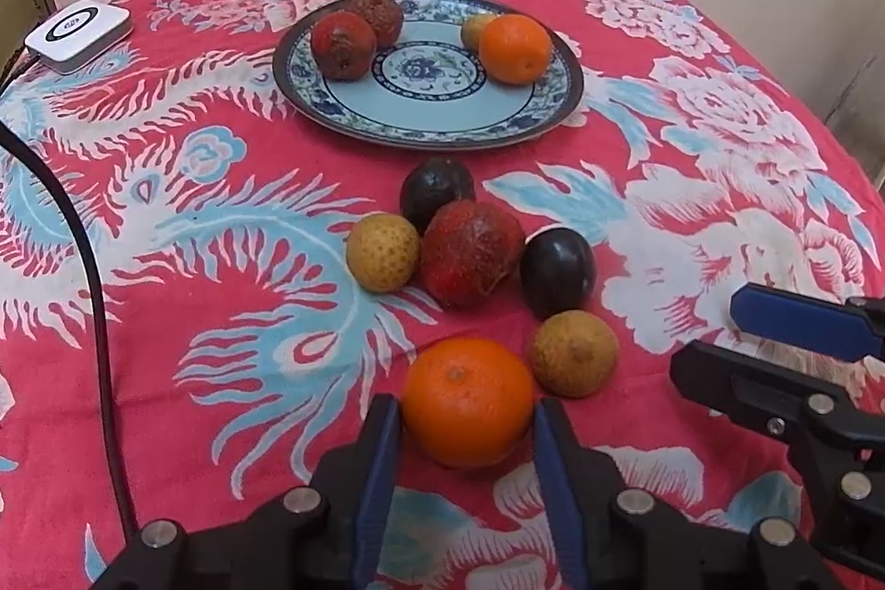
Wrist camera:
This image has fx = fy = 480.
Does the orange at column 468, row 402 surpass 1.5 centimeters in width? (yes/no)
=> yes
The orange at column 468, row 402 from the red fruit at column 471, row 251, distance? No need to be exact.
=> About 4 centimeters.
Which has the larger depth value, the orange at column 468, row 402 or the red fruit at column 471, row 251?
=> I think the red fruit.
What's the camera depth reading for the blue patterned plate at column 546, row 107? No need to be exact.
=> The camera is 21 centimeters from the blue patterned plate at column 546, row 107.
To grasp the red fruit at column 471, row 251, what opening width is needed? No need to be exact.
=> Somewhere near 3 centimeters.
